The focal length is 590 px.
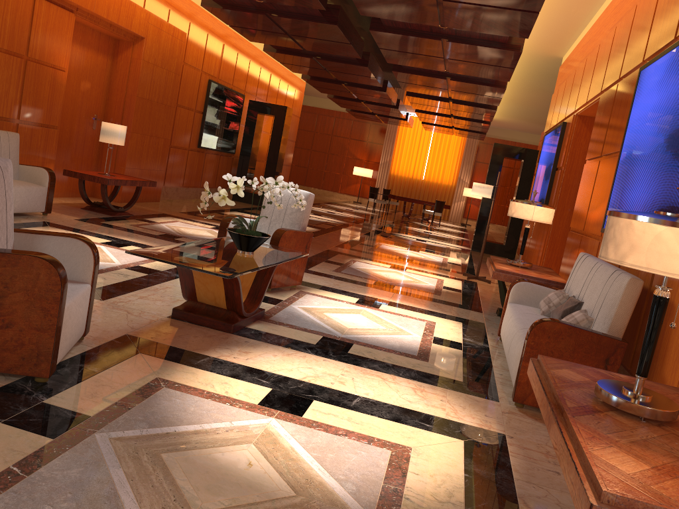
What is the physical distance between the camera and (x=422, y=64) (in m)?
10.1

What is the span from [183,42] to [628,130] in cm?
823

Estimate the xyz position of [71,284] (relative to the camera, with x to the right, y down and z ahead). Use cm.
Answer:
(-141, 28, 311)

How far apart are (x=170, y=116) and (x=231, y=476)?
9509 millimetres

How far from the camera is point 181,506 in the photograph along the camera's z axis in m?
2.01

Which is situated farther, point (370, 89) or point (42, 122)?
point (370, 89)

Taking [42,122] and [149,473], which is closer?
[149,473]

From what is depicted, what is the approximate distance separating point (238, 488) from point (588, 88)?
7136 mm

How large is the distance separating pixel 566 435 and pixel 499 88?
1000 cm

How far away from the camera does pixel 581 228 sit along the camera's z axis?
20.7 feet

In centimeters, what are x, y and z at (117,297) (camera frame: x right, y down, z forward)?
(-164, 49, 435)

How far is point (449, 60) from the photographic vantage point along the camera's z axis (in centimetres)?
942

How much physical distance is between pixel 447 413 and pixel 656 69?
3.21 meters

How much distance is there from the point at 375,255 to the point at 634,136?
5145 millimetres

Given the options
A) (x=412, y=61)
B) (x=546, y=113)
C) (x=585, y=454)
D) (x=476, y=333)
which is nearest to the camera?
(x=585, y=454)

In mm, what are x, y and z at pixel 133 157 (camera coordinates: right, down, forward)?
(-3479, -1244, 9929)

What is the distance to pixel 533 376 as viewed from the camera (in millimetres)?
2439

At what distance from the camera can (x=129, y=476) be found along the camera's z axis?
213 cm

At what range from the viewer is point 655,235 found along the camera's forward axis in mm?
1846

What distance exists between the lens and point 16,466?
6.76ft

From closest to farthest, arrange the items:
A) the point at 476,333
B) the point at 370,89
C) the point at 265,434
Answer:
the point at 265,434 → the point at 476,333 → the point at 370,89

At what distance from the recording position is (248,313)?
4.24m

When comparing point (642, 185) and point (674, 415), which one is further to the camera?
point (642, 185)
